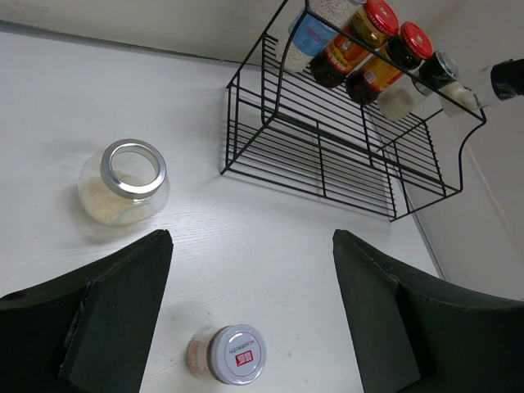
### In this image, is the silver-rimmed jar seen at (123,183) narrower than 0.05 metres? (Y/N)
N

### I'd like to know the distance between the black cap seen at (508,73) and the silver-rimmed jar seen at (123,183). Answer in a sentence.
A straight line from the black cap seen at (508,73) to the silver-rimmed jar seen at (123,183) would be 0.578 metres long.

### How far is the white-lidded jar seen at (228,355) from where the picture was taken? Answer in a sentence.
The scene depth at the white-lidded jar seen at (228,355) is 0.330 metres.

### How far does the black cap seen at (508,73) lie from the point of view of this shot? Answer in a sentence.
Relative to the camera, the black cap seen at (508,73) sits at a depth of 0.491 metres.

